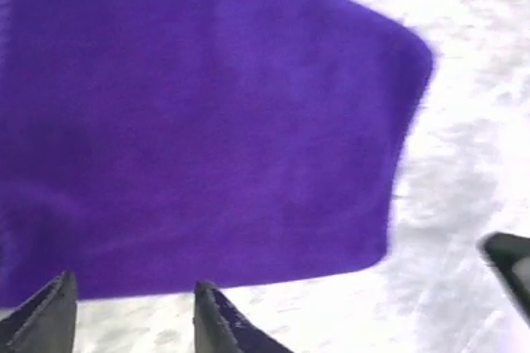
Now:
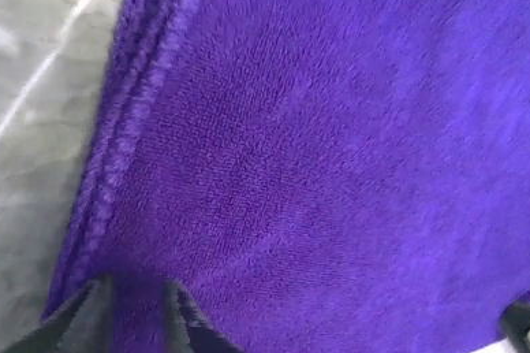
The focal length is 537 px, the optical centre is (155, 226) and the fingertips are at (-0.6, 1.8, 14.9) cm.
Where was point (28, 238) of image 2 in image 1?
out of view
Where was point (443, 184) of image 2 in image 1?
[251, 133]
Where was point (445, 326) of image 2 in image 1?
[294, 247]
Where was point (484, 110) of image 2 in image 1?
[266, 73]
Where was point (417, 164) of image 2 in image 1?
[222, 119]
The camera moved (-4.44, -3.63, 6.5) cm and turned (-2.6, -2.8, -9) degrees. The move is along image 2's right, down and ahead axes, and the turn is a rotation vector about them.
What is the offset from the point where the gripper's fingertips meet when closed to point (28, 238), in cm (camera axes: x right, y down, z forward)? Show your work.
Match in image 1: out of view, so can't triangulate
Depth ≈ 13.9 cm
Right of the camera = (x − centre x) × depth / focal length = (28 − 155) × 13.9 / 537 = -3.3 cm
Down from the camera = (y − centre y) × depth / focal length = (238 − 226) × 13.9 / 537 = 0.3 cm
Offset = (right, down, depth) − fingertips = (-3.3, 0.3, 13.9) − (-0.6, 1.8, 14.9) = (-2.7, -1.5, -1.0) cm
If I closed now, would that point be between the fingertips? maybe
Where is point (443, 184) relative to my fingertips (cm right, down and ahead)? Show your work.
Match in image 1: (251, 133)
Lens distortion: small
Without the rotation = (251, 133) rotated by (2.6, 2.8, 9) degrees = (295, 125)
Parallax in x = 295 − 443 = -148 px
Pixels from centre = 295 − 155 = 140 px
Depth = (focal length × move right − pixels from centre × move ahead) / parallax = (537 × (-4.44) − 140 × 6.5) / (-148) = (-2384.28 − 910) / (-148) = -3294.28 / (-148) = 22.3 cm
Right of the camera = (x − centre x) × depth / focal length = (443 − 155) × 22.3 / 537 = 12.0 cm
Down from the camera = (y − centre y) × depth / focal length = (184 − 226) × 22.3 / 537 = -1.7 cm
Offset = (right, down, depth) − fingertips = (12.0, -1.7, 22.3) − (-0.6, 1.8, 14.9) = (12.6, -3.5, 7.4) cm
If I closed now, would that point be between the fingertips? no
